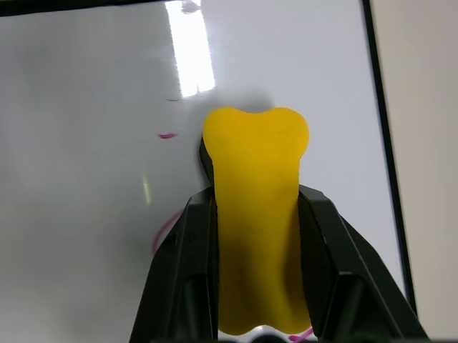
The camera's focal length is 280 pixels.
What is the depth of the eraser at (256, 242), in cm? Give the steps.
Actual size ≈ 6.4 cm
Edges: (255, 113), (257, 325)
Size in the image = √((257 − 255)² + (325 − 113)²) = 212 px
Distance = focal length × actual size ÷ size in the image = 280 × 6.4 ÷ 212 = 8.5 cm
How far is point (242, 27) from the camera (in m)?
0.11
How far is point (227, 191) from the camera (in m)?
0.08
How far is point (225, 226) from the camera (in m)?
0.08
